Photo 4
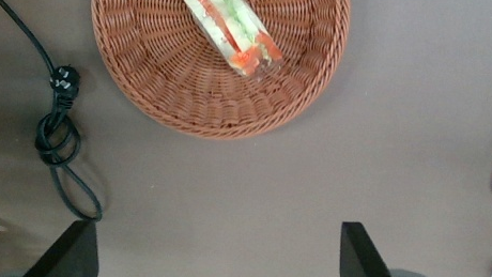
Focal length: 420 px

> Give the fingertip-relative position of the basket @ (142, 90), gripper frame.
4.7 inches left / 0.0 inches up / 13.5 inches forward
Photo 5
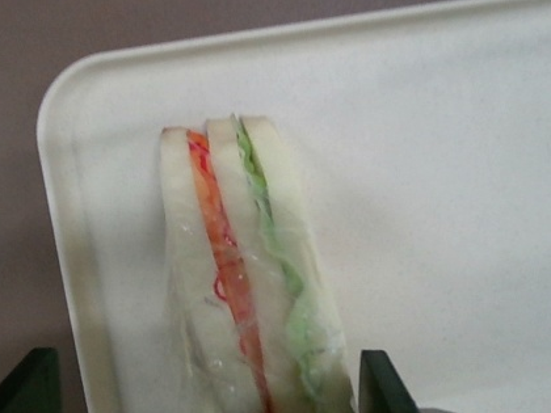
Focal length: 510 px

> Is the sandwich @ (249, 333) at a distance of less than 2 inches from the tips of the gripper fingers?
yes
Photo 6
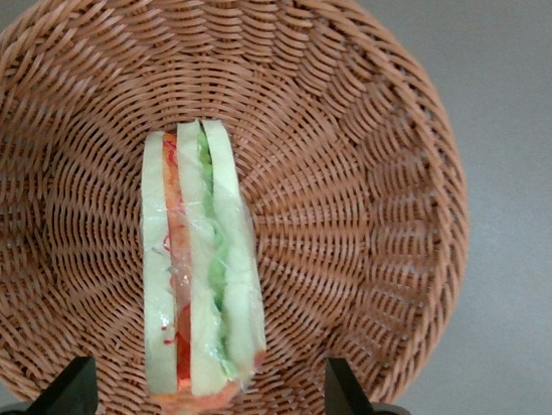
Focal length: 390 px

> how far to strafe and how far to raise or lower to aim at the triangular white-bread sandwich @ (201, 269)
0.2 inches left / 1.5 inches up
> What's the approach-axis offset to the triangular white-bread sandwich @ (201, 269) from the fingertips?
0.4 inches
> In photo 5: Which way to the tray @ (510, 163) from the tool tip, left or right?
right
